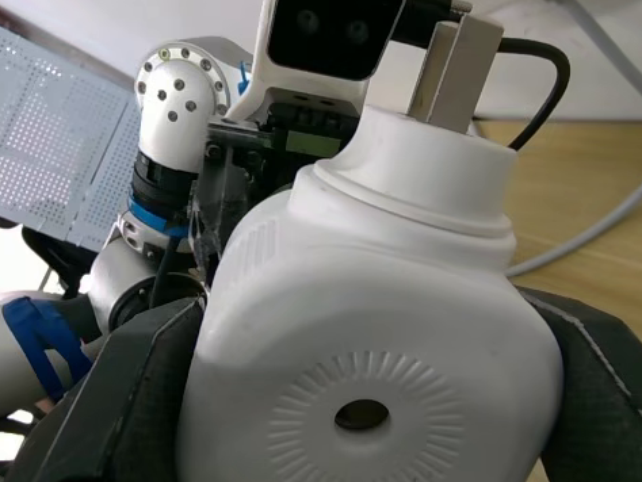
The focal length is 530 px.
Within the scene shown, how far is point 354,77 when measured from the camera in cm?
19.3

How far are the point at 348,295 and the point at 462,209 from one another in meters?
0.021

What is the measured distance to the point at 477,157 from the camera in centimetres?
7.4

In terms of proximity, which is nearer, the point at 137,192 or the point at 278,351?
the point at 278,351

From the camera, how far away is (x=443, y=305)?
72mm

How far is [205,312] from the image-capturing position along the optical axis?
0.083 metres

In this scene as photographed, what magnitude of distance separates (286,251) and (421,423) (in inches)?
1.30

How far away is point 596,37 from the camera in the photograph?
0.920 ft

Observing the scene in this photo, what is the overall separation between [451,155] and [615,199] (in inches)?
14.61

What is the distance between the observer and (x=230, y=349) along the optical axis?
7.2 cm

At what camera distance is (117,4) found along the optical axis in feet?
2.406

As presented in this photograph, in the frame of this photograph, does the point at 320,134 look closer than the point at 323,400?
No

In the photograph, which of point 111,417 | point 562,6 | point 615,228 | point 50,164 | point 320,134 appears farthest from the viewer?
point 50,164

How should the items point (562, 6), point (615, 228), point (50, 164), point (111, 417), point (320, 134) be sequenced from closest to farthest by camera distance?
1. point (111, 417)
2. point (320, 134)
3. point (562, 6)
4. point (615, 228)
5. point (50, 164)

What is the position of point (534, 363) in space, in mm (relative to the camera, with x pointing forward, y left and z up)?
(76, -31, -18)

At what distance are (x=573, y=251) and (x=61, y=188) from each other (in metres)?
1.241

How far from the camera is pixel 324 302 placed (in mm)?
71

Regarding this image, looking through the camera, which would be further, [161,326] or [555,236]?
[555,236]

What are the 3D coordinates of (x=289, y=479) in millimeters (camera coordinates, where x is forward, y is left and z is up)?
(82, 5, -37)

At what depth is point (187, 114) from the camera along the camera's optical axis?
28.8 centimetres

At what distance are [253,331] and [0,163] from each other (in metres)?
1.400

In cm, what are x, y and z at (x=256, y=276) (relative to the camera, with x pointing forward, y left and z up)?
(7.3, 0.9, -0.5)
